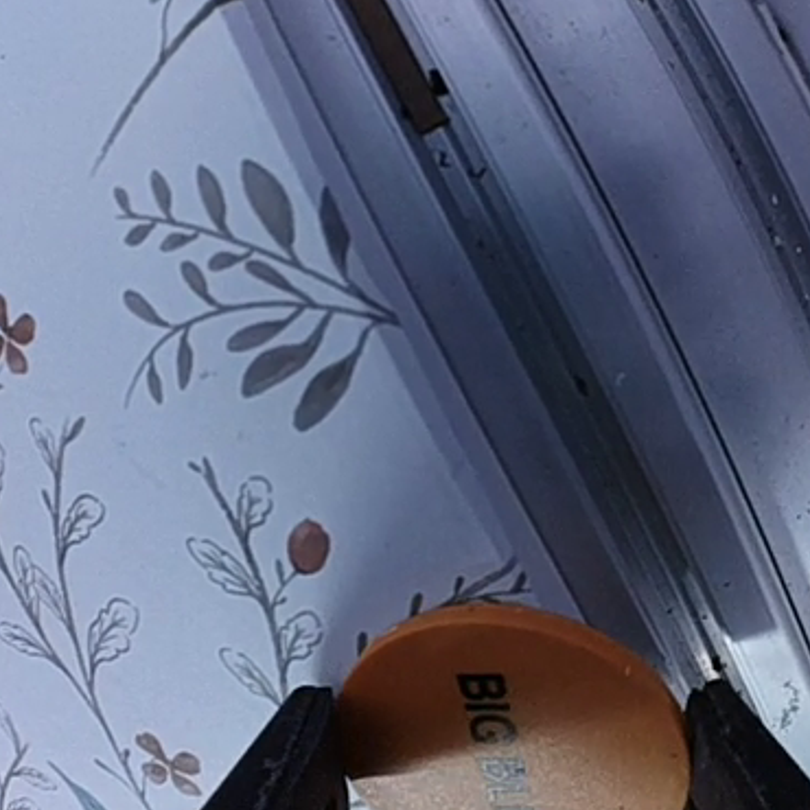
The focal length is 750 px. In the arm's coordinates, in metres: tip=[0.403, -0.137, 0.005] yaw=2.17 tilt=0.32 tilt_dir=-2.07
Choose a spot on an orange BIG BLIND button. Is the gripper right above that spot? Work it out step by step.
Orange BIG BLIND button: at (513, 738)
Going straight down, the gripper lands at: (514, 721)
Error right in the picture ~ 0.002 m
Error up in the picture ~ 0.008 m, ignoring height (the point only appears below the landing spot because of the viewpoint)
Picture right, in the arm's axes = (cos(yaw), sin(yaw)) = (cos(2.17), sin(2.17)) = (-0.564, 0.826)
Picture up, in the arm's axes = (-sin(yaw), cos(yaw)) = (-0.826, -0.564)
Move = error right * picture right + error up * picture up = 0.002 * (-0.564, 0.826) + 0.008 * (-0.826, -0.564) = (-0.008, -0.003) m
New position = tip + move = (0.403, -0.137) + (-0.008, -0.003) = (0.395, -0.140) m
Length of the move = sqrt((-0.008)**2 + (-0.003)**2) = 0.009 m
Lined up (within 0.02 m)? 0.009 < 0.02, so yes
